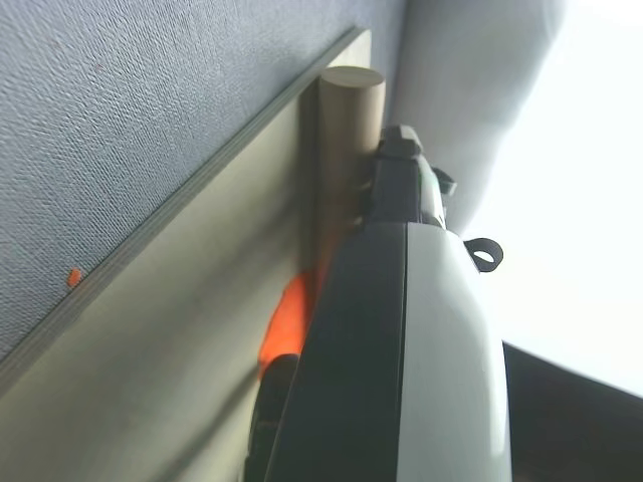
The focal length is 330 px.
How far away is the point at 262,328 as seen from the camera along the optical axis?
0.162m

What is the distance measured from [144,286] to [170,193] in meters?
0.025

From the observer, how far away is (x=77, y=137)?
2.39 inches

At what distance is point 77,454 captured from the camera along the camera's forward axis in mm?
78

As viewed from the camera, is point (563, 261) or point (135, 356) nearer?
point (135, 356)

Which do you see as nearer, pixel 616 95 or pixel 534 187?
pixel 616 95

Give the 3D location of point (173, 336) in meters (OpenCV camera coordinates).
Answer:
(-0.053, 0.026, 0.099)

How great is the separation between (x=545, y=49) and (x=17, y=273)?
28.3 cm

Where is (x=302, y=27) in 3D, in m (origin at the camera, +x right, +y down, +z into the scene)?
(-0.016, -0.082, 0.116)

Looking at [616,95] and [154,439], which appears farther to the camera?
[616,95]

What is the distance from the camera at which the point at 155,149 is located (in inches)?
3.06

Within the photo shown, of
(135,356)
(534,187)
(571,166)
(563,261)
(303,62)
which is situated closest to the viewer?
(135,356)

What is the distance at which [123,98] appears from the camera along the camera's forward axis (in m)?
0.066

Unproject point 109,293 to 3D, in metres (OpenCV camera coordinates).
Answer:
(-0.054, 0.009, 0.072)

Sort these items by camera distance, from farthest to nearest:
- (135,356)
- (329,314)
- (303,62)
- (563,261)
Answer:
(563,261), (303,62), (135,356), (329,314)

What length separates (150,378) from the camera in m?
0.095

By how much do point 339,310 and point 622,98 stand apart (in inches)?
11.16

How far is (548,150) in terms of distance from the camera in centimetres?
26.9

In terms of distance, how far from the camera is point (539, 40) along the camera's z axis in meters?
0.207

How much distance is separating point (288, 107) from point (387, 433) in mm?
106

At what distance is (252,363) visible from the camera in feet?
0.539

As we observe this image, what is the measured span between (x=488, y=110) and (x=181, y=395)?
0.899 feet

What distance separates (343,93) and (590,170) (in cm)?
27.0
